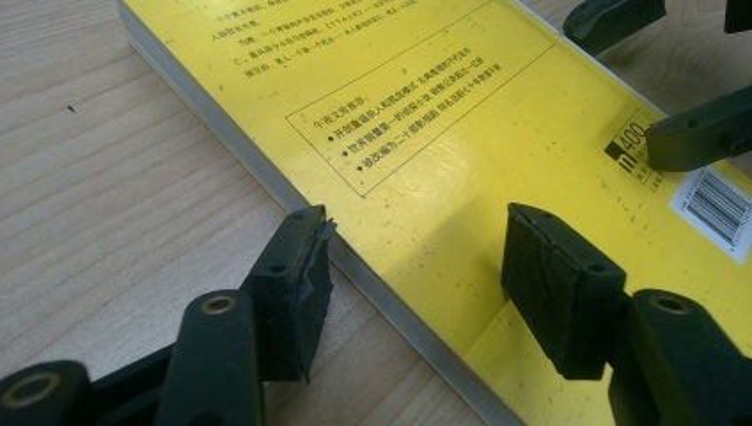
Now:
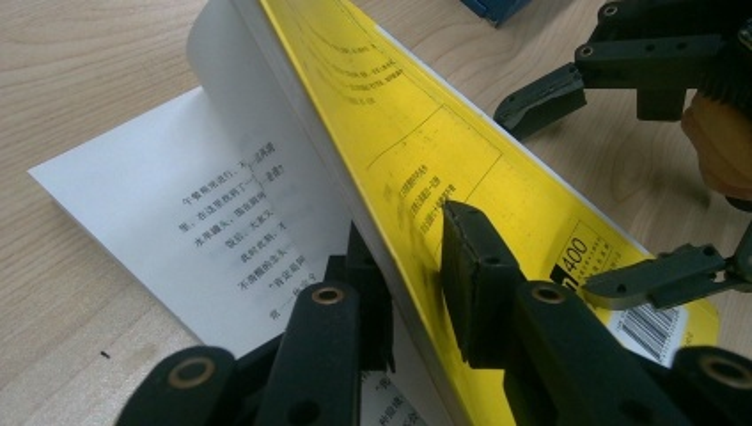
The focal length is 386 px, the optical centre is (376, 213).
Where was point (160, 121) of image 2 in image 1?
out of view
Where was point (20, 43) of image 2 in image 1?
out of view
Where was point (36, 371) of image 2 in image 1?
[7, 111]
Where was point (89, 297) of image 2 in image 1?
[68, 69]
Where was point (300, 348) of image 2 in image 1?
on the gripper
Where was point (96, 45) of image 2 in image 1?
out of view
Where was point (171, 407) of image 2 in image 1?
on the gripper
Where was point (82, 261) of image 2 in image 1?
[69, 43]
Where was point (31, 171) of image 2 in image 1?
out of view
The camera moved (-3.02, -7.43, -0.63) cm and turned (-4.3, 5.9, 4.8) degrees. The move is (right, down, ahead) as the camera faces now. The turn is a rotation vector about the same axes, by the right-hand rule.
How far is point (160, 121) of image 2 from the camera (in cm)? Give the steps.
Same point in image 1: out of view, so can't triangulate
Depth: about 14.9 cm
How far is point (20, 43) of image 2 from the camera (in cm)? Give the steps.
Same point in image 1: out of view, so can't triangulate
Depth: about 14.7 cm
